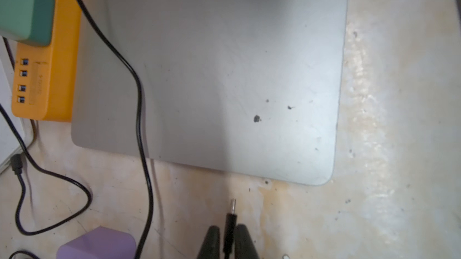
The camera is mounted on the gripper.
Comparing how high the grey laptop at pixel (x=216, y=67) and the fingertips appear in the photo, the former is higher.
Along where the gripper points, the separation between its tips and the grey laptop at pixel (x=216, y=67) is 0.07 meters.
